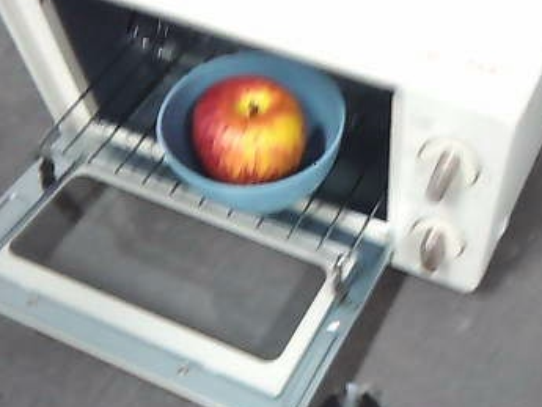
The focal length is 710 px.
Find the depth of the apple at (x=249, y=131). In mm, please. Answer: It's 435mm away.
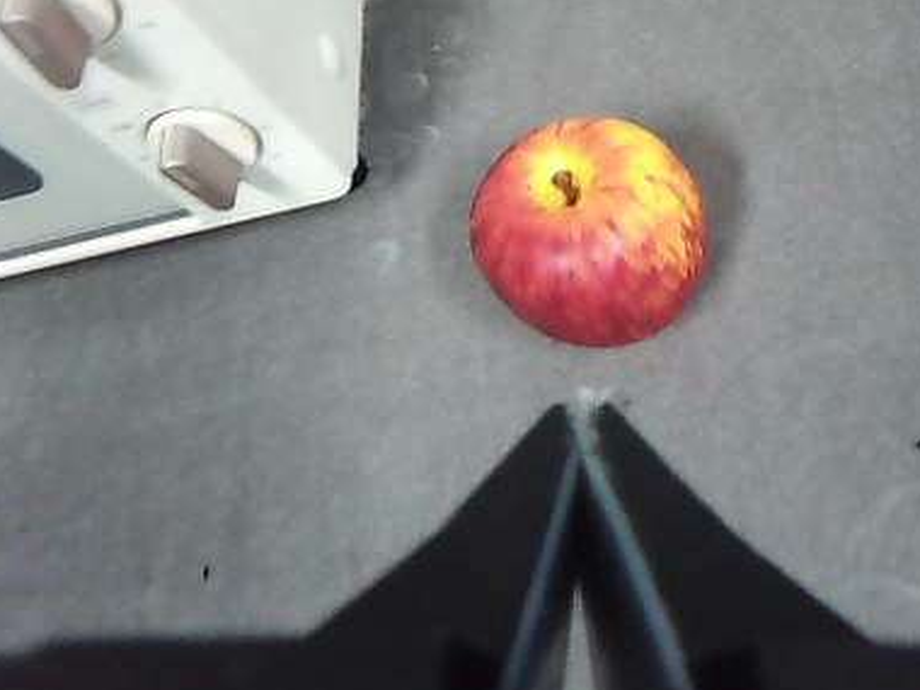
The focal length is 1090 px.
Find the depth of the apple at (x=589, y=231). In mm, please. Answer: It's 335mm away.
